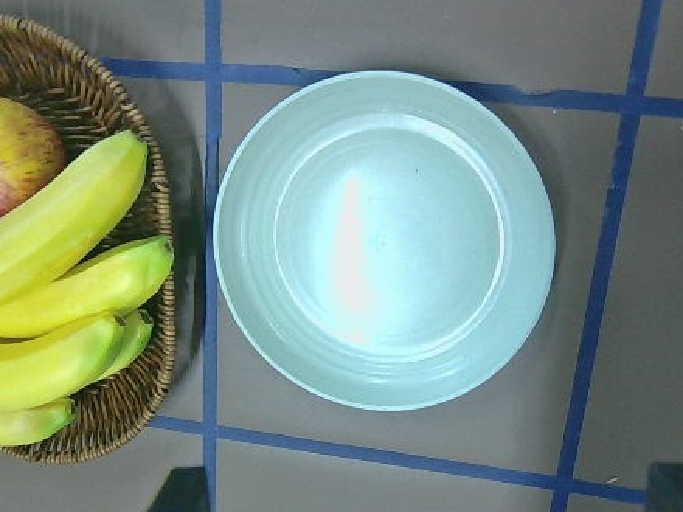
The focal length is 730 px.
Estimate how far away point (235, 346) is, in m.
0.474
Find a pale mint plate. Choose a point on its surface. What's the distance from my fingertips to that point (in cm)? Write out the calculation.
Where the fingertips would meet: pixel (425, 479), depth: about 15.9 cm
Pale mint plate: pixel (384, 228), depth: about 42.7 cm
Forward = object depth - fingertip depth = 42.7 - 15.9 = 26.8 cm
Right of the fingertips: about -0.5 cm
Down from the fingertips: about -8.3 cm
Straight-line distance = sqrt(forward^2 + right^2 + down^2) = sqrt(26.8^2 + (-0.5)^2 + (-8.3)^2) = 28.1 cm
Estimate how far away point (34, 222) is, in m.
0.382
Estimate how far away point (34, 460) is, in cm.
47.8
